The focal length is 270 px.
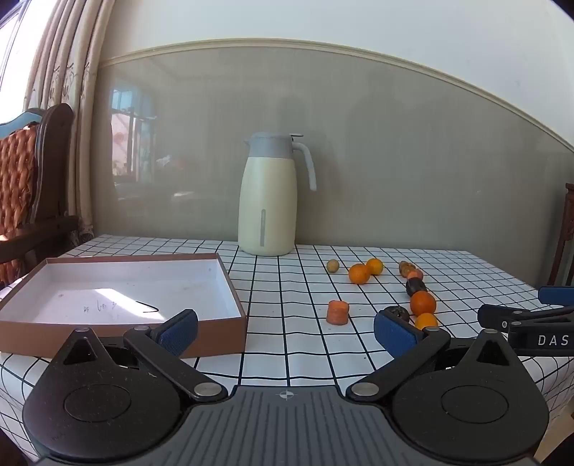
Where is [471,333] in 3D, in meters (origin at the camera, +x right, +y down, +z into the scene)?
(0.265, 0.125, 0.305)

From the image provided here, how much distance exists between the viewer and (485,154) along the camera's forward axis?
2.203ft

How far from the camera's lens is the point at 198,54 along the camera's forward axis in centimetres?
57.1

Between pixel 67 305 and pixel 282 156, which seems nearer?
pixel 67 305

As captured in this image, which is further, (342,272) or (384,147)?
(384,147)

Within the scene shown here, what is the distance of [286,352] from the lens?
0.921 ft

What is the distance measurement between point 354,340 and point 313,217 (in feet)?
1.452

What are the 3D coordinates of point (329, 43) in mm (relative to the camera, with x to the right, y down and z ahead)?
(118, -559, 576)

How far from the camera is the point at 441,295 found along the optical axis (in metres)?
0.432

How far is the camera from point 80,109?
53.3 centimetres

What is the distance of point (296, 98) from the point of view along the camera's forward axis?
2.041 ft

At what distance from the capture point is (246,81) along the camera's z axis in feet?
1.981

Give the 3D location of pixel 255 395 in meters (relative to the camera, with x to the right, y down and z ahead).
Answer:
(-0.008, 0.036, 0.058)

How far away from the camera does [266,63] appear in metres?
0.591

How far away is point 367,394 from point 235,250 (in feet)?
1.901

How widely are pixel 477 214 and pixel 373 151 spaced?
1.422 feet

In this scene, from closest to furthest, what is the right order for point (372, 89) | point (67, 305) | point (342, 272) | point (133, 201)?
point (67, 305)
point (342, 272)
point (372, 89)
point (133, 201)

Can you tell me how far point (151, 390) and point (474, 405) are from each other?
8.0 centimetres

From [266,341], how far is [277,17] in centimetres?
81.1

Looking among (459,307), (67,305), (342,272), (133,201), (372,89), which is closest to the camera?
(67,305)

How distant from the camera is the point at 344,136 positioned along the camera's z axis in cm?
65.3

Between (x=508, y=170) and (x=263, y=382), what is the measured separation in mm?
1020

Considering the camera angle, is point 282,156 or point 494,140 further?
point 494,140
